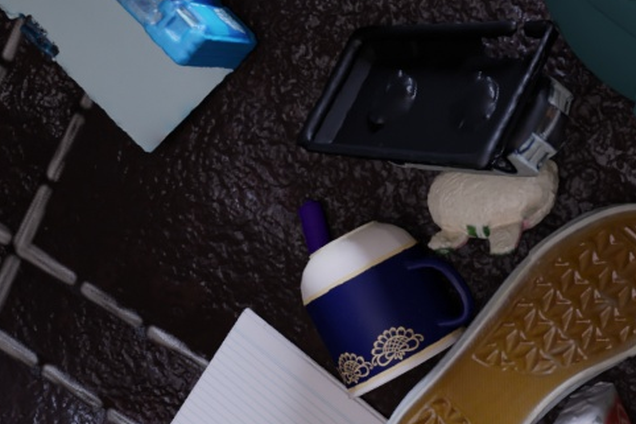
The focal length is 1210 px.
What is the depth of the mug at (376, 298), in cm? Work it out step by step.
Opposite edges: (309, 201), (397, 377)
Real span parallel to the image plane ~ 12.2 cm
Span in the image = sqrt((397 - 309)**2 + (377 - 201)**2) = 197 px
Distance from the camera = focal length * real span / span in the image = 1210 * 12.2 / 197 = 74.9 cm
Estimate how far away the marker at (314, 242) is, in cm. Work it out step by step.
Opposite edges: (309, 200), (349, 382)
Real span parallel to the image plane ~ 12.4 cm
Span in the image = sqrt((349 - 309)**2 + (382 - 200)**2) = 186 px
Distance from the camera = focal length * real span / span in the image = 1210 * 12.4 / 186 = 80.7 cm
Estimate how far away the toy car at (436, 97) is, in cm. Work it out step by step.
Opposite edges: (326, 86), (572, 102)
Real span parallel to the image plane ~ 14.5 cm
Span in the image = sqrt((572 - 326)**2 + (102 - 86)**2) = 247 px
Distance from the camera = focal length * real span / span in the image = 1210 * 14.5 / 247 = 71.0 cm
